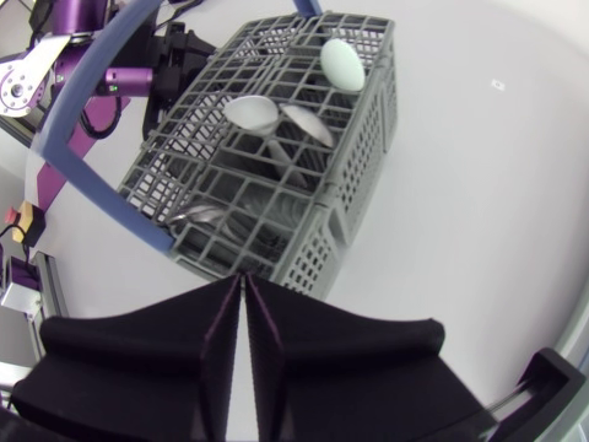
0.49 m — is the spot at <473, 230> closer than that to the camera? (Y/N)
Y
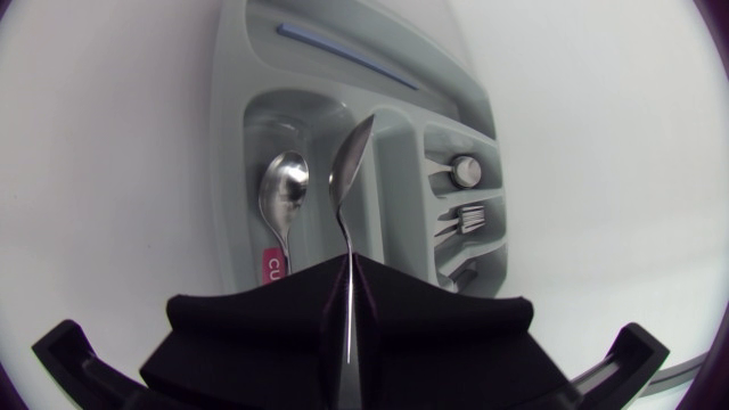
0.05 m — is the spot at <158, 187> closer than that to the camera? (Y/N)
N
